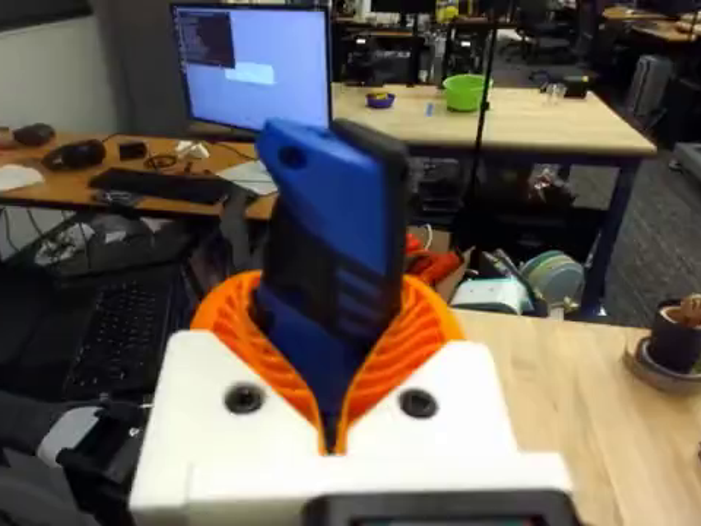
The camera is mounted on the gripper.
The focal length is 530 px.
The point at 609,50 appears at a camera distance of 646.8 centimetres.
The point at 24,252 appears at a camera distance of 325.5 centimetres.
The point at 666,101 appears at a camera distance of 542.8 centimetres.
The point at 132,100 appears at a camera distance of 425.7 centimetres.
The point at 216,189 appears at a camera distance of 181.7 centimetres.
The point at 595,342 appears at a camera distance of 91.5 centimetres.
